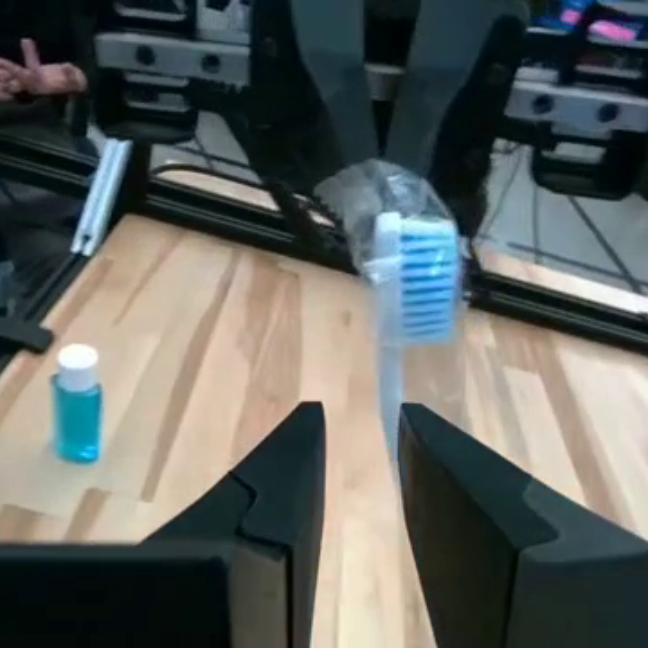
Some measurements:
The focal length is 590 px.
lateral correction for the toothbrush @ (414, 270): Right.
camera depth of the toothbrush @ (414, 270): 12 cm.
Wrist camera up/down from the gripper's centerline toward the toothbrush @ (414, 270): Up.
